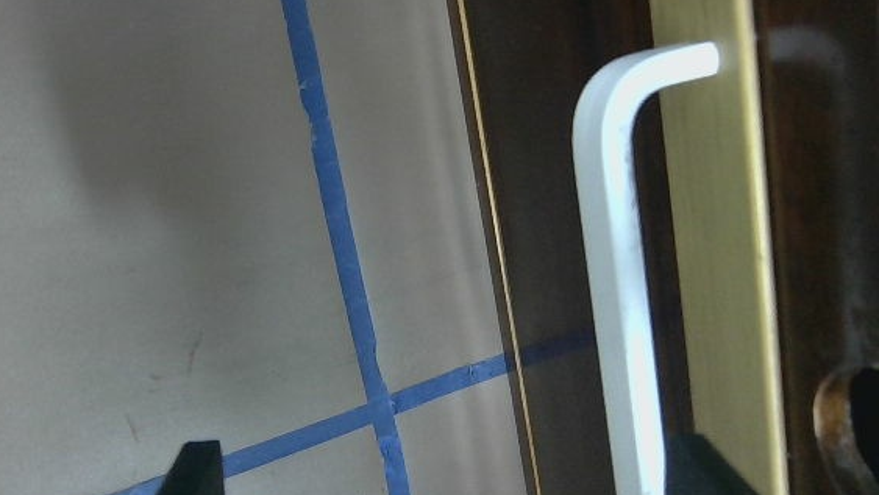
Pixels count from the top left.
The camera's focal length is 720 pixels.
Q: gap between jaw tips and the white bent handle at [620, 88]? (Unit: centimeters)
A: 8.9 cm in a straight line.
